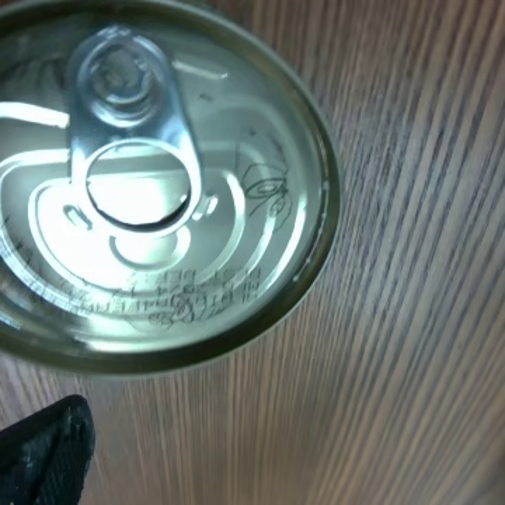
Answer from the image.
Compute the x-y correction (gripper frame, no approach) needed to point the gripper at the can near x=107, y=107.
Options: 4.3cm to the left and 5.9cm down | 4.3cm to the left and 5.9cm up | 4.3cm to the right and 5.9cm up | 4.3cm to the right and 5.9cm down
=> 4.3cm to the left and 5.9cm up
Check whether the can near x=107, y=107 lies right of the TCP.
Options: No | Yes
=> No
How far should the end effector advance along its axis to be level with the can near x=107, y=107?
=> 2.7cm
